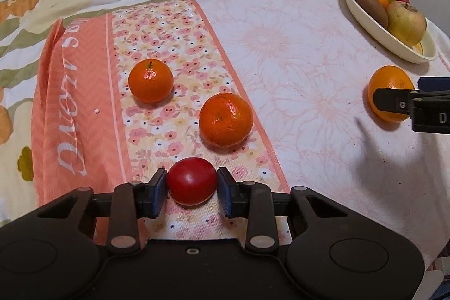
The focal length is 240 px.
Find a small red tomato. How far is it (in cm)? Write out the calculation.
Pixel: (192, 177)
Edge pixels: (170, 191), (215, 170)
Apparent size = sqrt((215 - 170)^2 + (191 - 170)^2) = 50 px
Real size: about 3.0 cm
Depth = focal length * real size / apparent size = 240 * 3.0 / 50 = 14.4 cm
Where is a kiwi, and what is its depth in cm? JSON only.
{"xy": [366, 1], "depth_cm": 22.4}
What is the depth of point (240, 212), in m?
0.10
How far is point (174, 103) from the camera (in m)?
0.20
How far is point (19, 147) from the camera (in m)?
0.39
